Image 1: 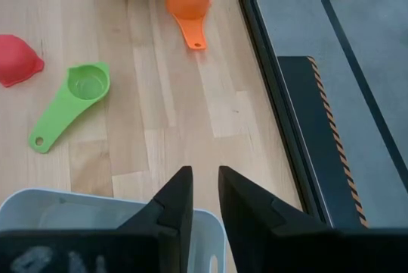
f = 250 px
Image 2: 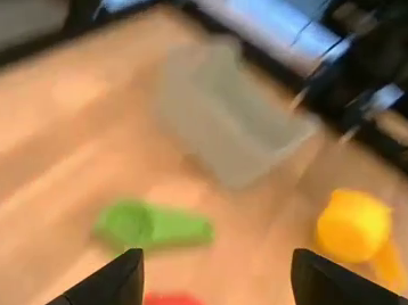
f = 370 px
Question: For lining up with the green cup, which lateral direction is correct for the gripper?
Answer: Left

